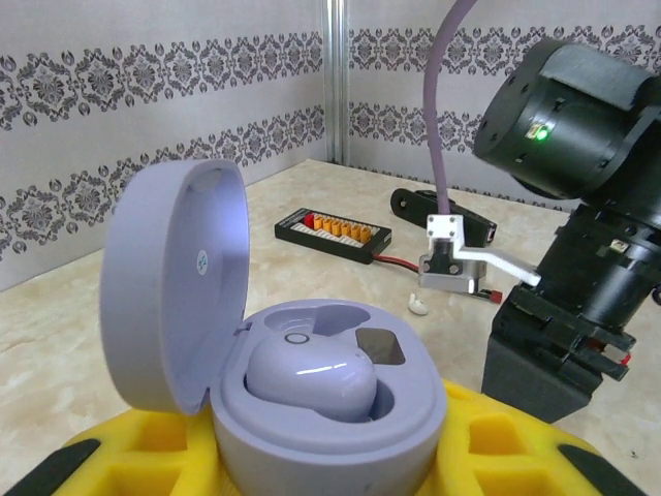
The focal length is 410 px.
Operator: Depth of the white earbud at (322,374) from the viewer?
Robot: Approx. 2.4 in.
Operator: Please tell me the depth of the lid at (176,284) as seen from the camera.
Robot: Approx. 2.7 in.
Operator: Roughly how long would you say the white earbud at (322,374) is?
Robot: Approx. 0.8 in.
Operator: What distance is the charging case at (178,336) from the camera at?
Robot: Approx. 2.7 in.
